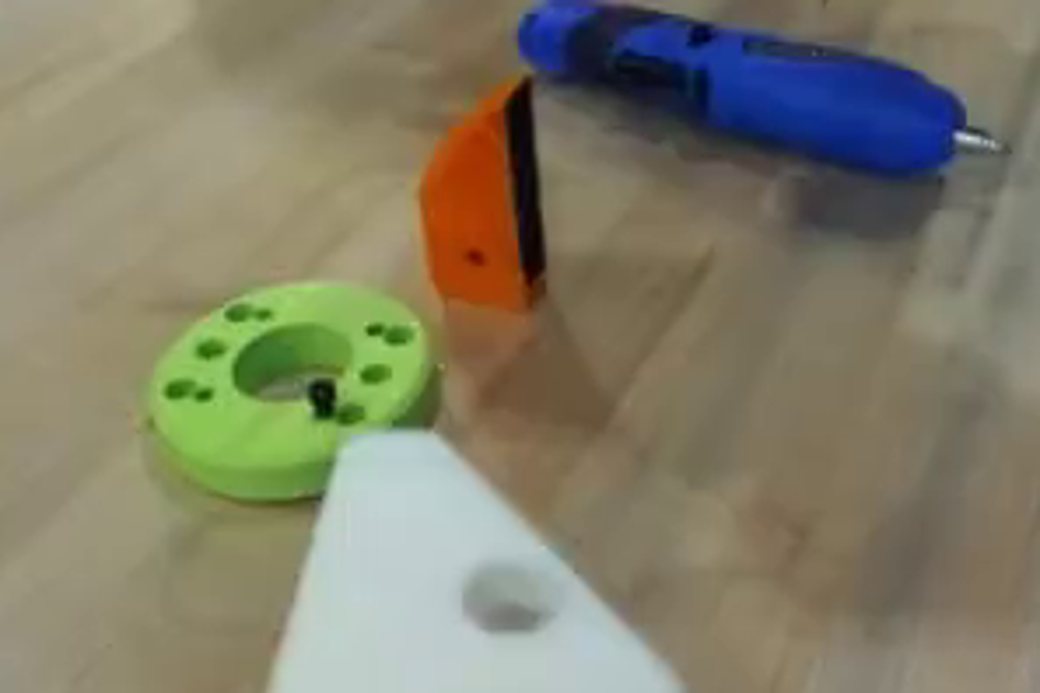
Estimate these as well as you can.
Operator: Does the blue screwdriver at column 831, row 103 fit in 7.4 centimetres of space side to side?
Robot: Yep
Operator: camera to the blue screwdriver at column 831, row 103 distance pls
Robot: 51.0 centimetres
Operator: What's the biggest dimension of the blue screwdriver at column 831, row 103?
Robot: 21.9 centimetres
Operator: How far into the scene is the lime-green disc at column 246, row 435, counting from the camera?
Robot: 38.4 centimetres
